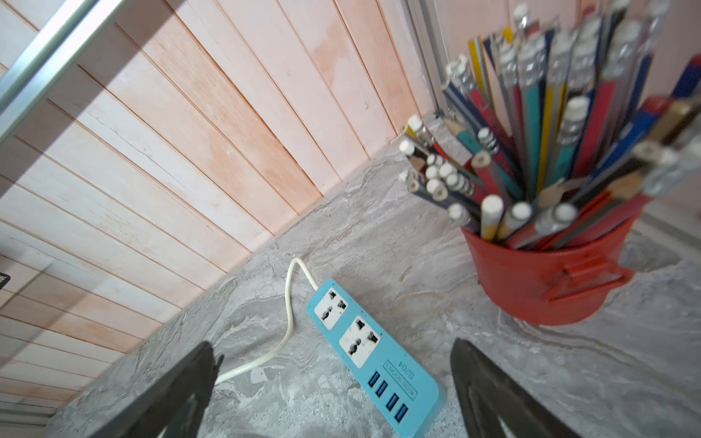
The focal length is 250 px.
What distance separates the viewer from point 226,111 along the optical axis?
0.397 metres

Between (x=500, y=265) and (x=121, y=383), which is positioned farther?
(x=121, y=383)

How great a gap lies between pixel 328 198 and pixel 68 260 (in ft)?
1.661

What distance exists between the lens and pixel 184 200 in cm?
46.0

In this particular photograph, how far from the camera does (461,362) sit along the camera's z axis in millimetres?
89

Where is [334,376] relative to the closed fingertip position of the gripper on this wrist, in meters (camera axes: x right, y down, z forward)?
(-0.002, 0.120, 0.185)

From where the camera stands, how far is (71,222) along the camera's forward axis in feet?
1.412

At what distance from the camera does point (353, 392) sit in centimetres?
26.0

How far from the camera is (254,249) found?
54.9cm

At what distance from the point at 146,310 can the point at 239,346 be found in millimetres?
337

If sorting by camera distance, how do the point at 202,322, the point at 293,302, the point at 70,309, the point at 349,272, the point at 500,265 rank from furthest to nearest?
the point at 70,309 → the point at 202,322 → the point at 293,302 → the point at 349,272 → the point at 500,265

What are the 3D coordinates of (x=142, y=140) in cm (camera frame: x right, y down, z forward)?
(-31.1, -11.4, 39.4)

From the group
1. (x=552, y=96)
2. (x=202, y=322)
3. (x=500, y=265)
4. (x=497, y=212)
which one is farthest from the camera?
(x=202, y=322)

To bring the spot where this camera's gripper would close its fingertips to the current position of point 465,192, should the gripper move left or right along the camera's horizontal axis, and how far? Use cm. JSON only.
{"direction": "right", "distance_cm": 6.5}

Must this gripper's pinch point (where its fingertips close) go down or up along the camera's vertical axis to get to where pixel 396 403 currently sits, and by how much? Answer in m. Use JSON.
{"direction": "down", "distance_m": 0.099}

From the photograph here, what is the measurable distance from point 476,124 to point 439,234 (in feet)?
0.566

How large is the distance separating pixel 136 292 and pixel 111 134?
0.330 meters

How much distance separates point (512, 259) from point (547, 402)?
119 mm

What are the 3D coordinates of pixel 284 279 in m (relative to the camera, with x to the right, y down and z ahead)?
(-0.089, 0.102, 0.422)

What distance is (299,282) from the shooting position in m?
0.398

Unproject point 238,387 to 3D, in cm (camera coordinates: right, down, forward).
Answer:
(-13.8, 22.5, 34.6)

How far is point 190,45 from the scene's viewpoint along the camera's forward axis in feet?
1.122

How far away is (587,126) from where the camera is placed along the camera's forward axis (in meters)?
0.115

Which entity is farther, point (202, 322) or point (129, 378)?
point (129, 378)

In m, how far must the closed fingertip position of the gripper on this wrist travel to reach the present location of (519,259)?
0.123

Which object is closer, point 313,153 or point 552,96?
point 552,96

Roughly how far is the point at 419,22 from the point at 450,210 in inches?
15.08
